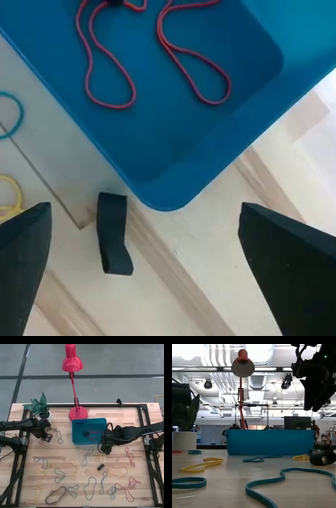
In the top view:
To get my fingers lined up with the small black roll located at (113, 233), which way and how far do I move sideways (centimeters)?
My estimate is 1.8 cm left.

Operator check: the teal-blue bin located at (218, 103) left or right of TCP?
Confirmed: right.

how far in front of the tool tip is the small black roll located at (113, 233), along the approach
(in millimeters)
Estimated 88 mm.

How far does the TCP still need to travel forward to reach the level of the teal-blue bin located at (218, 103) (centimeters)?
14.2 cm more.

